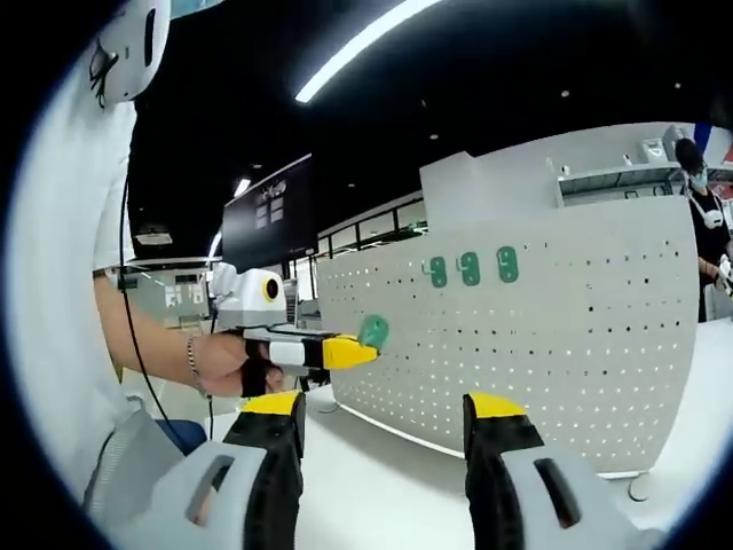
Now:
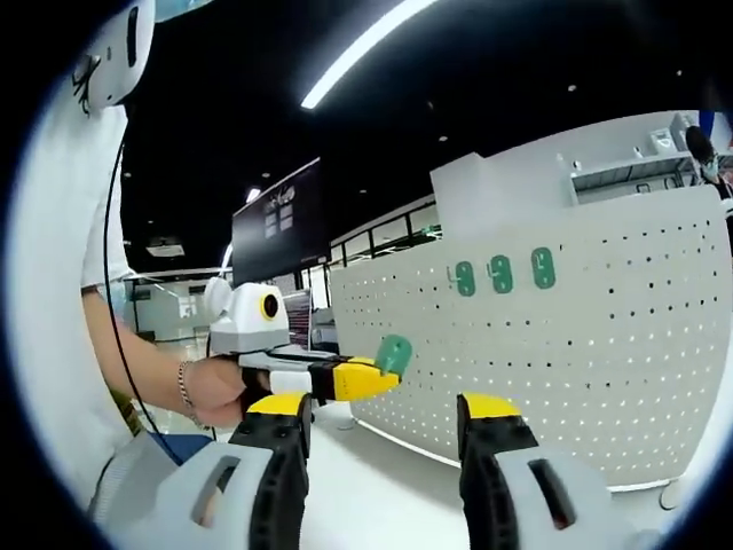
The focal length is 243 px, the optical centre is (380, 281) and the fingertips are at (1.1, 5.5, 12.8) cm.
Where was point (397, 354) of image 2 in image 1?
[376, 331]
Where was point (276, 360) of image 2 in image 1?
[275, 334]
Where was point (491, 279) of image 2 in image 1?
[461, 272]
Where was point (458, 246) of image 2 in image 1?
[443, 241]
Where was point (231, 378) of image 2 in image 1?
[236, 350]
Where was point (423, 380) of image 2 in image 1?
[400, 364]
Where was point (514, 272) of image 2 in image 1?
[482, 267]
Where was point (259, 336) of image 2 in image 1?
[261, 314]
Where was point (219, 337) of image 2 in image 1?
[226, 314]
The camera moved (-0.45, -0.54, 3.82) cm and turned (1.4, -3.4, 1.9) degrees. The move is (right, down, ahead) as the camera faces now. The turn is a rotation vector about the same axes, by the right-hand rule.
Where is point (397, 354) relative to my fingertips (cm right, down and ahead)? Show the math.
In image 1: (376, 331)
Lens distortion: too large to triangulate
Depth by eye ~ 17.8 cm
Right of the camera ~ 1.3 cm
Down from the camera ~ 5.5 cm
Offset = (right, down, depth) - fingertips = (1.3, 5.5, 17.8) - (1.1, 5.5, 12.8) = (0.2, 0.0, 5.0) cm
If I closed now, would that point be between the fingertips? no
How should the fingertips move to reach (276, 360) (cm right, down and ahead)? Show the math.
In image 1: (275, 334)
Lens distortion: too large to triangulate
Depth by eye ~ 18.5 cm
Right of the camera ~ -8.8 cm
Down from the camera ~ 6.7 cm
Offset = (right, down, depth) - fingertips = (-8.8, 6.7, 18.5) - (1.1, 5.5, 12.8) = (-9.9, 1.2, 5.7) cm
If I closed now, would that point be between the fingertips? no
